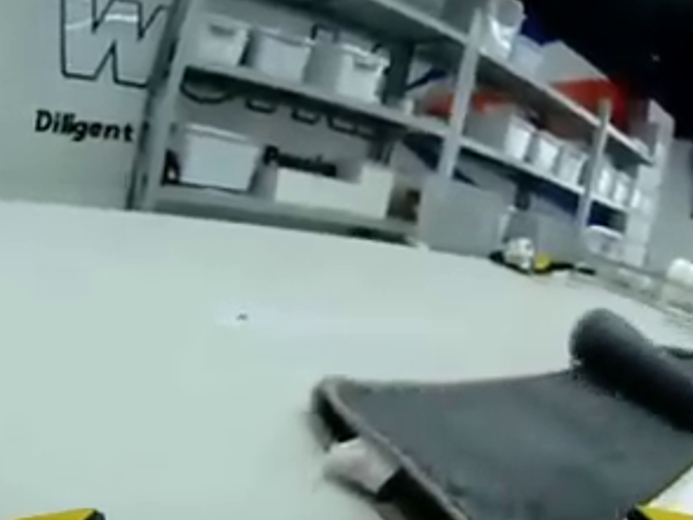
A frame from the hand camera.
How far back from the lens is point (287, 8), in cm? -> That's 260.6 centimeters.
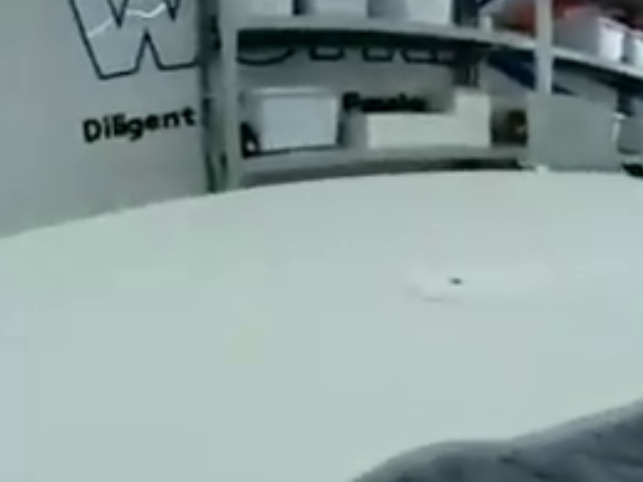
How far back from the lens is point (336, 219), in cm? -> That's 59.4 centimeters.
